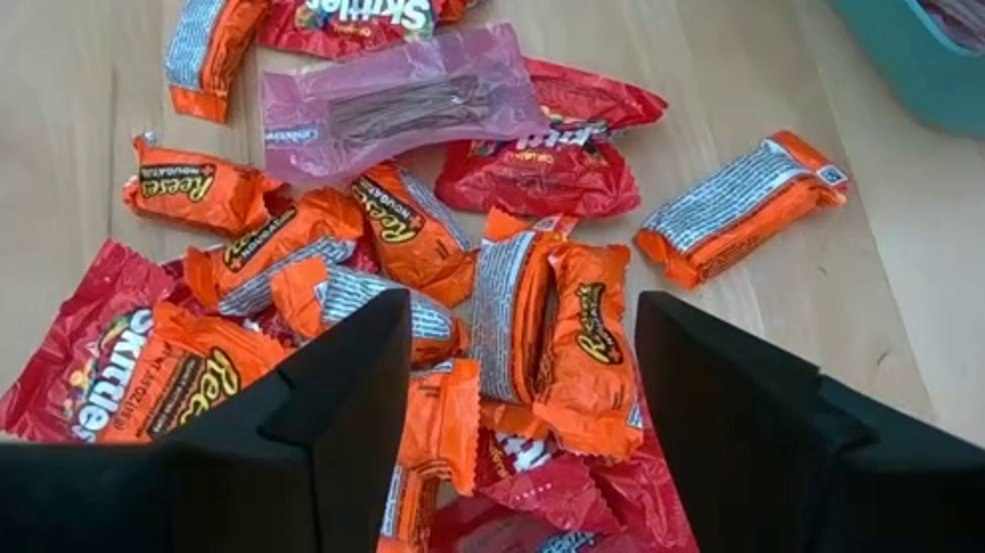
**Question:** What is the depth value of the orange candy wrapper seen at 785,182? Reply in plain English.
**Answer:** The distance between the lens and the orange candy wrapper seen at 785,182 is 22.8 cm.

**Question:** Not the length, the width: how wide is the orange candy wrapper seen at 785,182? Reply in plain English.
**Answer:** The orange candy wrapper seen at 785,182 measures 3.2 cm across.

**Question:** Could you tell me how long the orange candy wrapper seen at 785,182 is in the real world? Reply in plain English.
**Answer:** In the real world, the longest dimension of the orange candy wrapper seen at 785,182 is about 7.6 cm.

